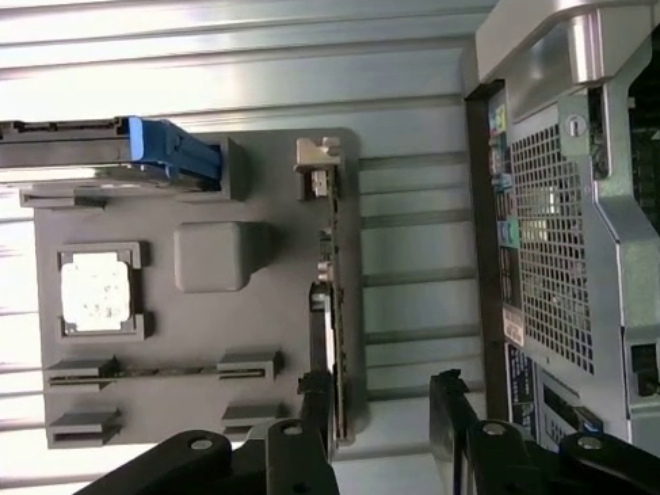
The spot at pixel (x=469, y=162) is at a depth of 13.5 inches.
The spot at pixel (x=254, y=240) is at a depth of 11.2 inches.
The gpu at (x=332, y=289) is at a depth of 11.3 inches.
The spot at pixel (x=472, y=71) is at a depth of 12.5 inches.
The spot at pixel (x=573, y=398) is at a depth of 9.9 inches.
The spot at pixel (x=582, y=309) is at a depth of 9.0 inches.
